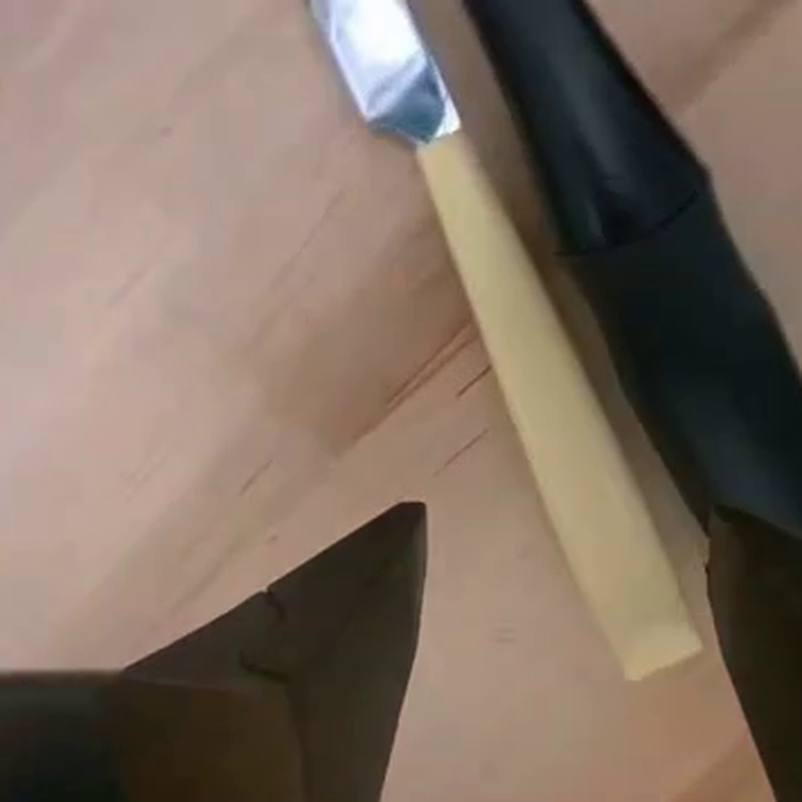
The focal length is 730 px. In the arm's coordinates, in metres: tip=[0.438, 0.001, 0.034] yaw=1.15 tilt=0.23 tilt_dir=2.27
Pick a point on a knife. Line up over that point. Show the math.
Knife: pixel (550, 451)
Going straight down, the gripper lands at: (542, 472)
Offset right in the image ≈ 0.002 m
Offset up in the image ≈ 0.005 m
Image right, in the arm's axes = (cos(yaw), sin(yaw)) = (cos(1.15), sin(1.15)) = (0.408, 0.913)
Image up, in the arm's axes = (-sin(yaw), cos(yaw)) = (-0.913, 0.408)
Move = offset right × image right + offset up × image up = 0.002 × (0.408, 0.913) + 0.005 × (-0.913, 0.408) = (-0.004, 0.004) m
Target = tip + move = (0.438, 0.001) + (-0.004, 0.004) = (0.434, 0.005) m
Length of the move = √((-0.004)² + 0.004²) = 0.006 m
Lined up before the move (within 0.02 m)? 0.006 < 0.02, so yes
